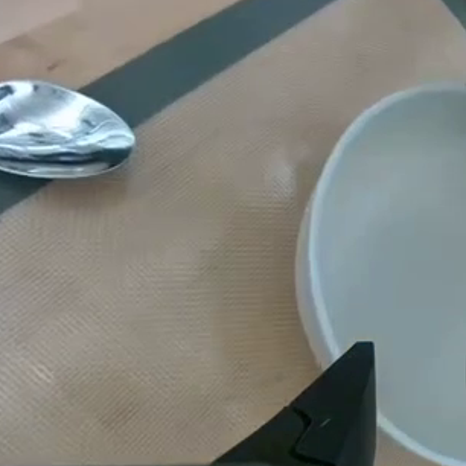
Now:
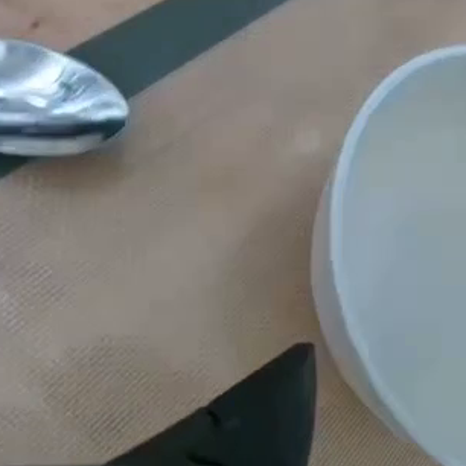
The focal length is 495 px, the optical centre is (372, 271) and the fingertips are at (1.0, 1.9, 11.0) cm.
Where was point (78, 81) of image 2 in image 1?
[96, 117]
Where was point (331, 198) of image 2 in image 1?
[311, 219]
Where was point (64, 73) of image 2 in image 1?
[84, 111]
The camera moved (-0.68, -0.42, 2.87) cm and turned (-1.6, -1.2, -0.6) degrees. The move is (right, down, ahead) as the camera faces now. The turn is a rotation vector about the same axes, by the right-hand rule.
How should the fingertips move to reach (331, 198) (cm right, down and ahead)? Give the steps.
Same point in image 1: (311, 219)
Lens distortion: small
Corrected for the turn = (311, 219) rotated by (1.6, 1.2, 0.6) degrees = (322, 205)
Shift in x = 322 - 331 = -9 px, too small to triangulate
Estimated depth ≈ 13.4 cm
Right of the camera = (x - centre x) · depth / focal length = (331 - 372) · 13.4 / 495 = -1.1 cm
Down from the camera = (y - centre y) · depth / focal length = (198 - 271) · 13.4 / 495 = -2.0 cm
Offset = (right, down, depth) - fingertips = (-1.1, -2.0, 13.4) - (1.0, 1.9, 11.0) = (-2.1, -3.9, 2.4) cm
Would closing now pinch that exact spot? no
